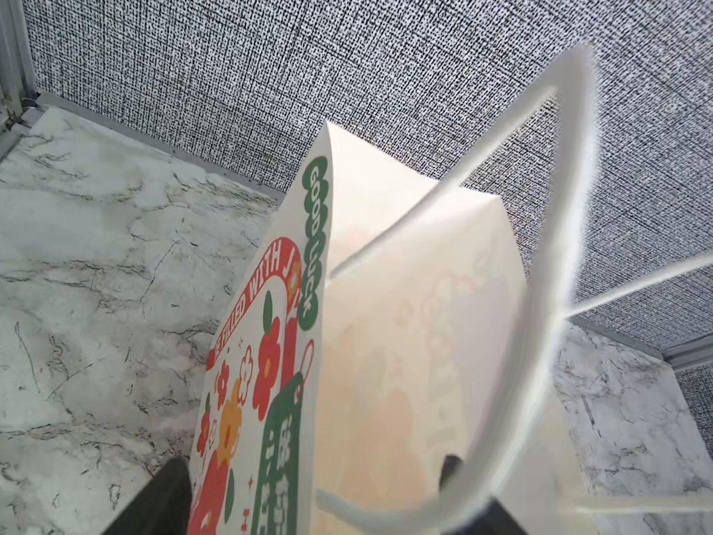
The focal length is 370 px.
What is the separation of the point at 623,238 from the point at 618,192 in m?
0.096

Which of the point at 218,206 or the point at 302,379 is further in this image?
the point at 218,206

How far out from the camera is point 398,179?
0.194m

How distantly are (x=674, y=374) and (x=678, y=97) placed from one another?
1.986ft

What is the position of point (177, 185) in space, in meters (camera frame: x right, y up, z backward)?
(-0.214, 0.092, -0.415)

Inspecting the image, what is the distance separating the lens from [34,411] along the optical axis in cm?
25.5

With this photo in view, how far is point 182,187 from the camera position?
416mm

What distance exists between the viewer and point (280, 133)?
45.9 cm

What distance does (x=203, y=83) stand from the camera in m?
0.407

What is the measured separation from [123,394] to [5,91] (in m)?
0.355

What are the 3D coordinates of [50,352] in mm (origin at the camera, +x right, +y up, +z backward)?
(-255, -67, -277)

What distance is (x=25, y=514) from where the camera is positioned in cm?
23.0

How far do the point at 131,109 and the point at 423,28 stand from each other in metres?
0.347

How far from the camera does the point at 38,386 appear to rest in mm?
263

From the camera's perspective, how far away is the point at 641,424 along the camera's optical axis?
26.06 inches

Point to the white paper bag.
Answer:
(397, 355)

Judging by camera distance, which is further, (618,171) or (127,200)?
(618,171)

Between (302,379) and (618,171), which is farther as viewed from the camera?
(618,171)
